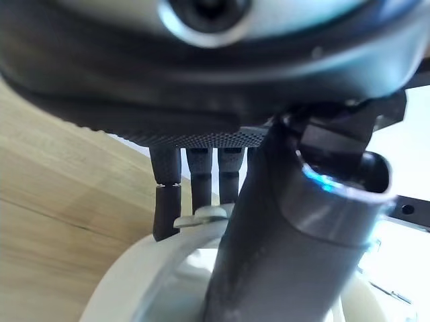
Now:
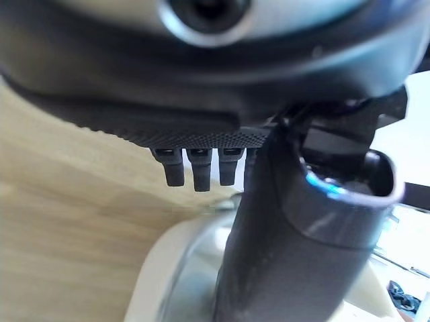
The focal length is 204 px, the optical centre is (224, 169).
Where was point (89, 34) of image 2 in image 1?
on the gripper
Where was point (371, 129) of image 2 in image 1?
on the gripper
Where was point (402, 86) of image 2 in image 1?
on the gripper
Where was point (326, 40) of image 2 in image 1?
on the gripper
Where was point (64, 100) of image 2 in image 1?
on the gripper
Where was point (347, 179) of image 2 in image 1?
on the gripper
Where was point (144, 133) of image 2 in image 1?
on the gripper
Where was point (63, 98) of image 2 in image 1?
on the gripper
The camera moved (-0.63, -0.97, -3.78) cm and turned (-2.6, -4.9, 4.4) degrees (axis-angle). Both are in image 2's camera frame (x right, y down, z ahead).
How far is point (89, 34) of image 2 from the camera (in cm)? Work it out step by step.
Same point in image 1: it moves with the camera, so can't triangulate
Depth ≈ 4.1 cm
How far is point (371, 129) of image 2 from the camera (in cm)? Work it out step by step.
Same point in image 1: it moves with the camera, so can't triangulate
Depth ≈ 5.7 cm
